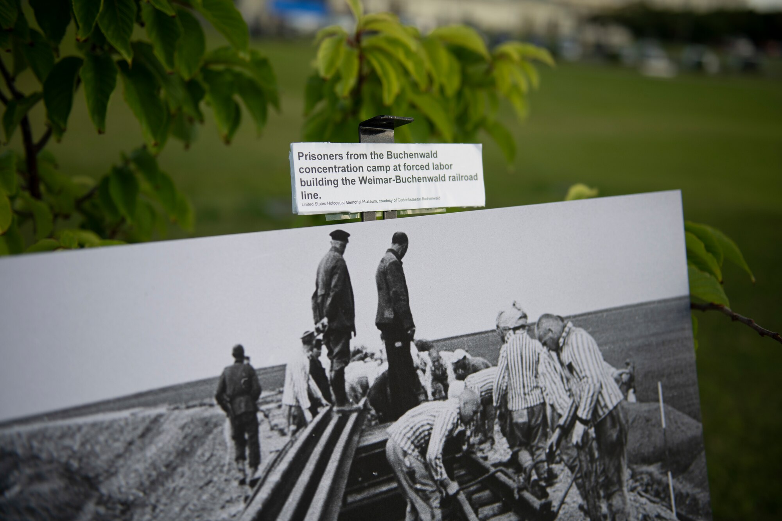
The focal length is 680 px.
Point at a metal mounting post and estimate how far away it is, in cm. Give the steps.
Position in the image: (380, 136)
Opposite edges: (373, 220), (381, 116)
Size in the image = sqrt((381 - 373)**2 + (220 - 116)**2) = 104 px
Physical size ~ 9.0 cm
Distance = focal length * physical size / size in the image = 680 * 9.0 / 104 = 58.8 cm
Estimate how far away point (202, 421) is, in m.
0.46
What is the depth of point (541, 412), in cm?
58.4
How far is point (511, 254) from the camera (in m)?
0.59
